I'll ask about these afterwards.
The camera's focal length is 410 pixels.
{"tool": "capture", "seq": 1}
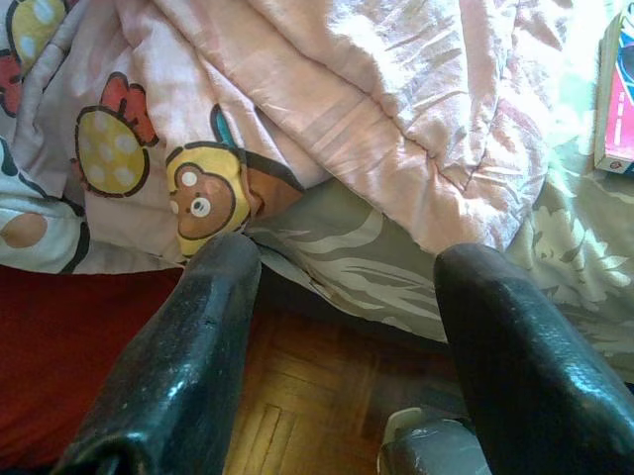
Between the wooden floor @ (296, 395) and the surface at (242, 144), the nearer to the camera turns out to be the surface at (242, 144).
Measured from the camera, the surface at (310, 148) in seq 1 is 26.0 centimeters away.
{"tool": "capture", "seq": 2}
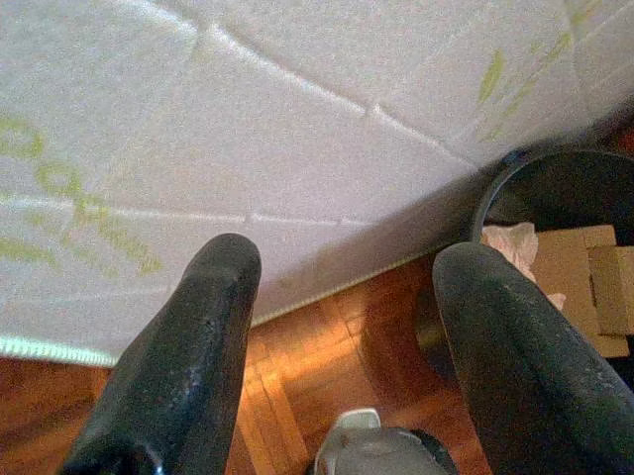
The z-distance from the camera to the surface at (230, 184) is 21.1 centimeters.
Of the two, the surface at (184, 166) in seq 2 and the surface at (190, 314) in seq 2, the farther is the surface at (184, 166) in seq 2.
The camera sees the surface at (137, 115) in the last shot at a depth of 14.7 centimeters.
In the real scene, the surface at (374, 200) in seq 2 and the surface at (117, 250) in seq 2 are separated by 18.5 centimeters, point to point.
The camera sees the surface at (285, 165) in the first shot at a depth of 25.9 centimeters.
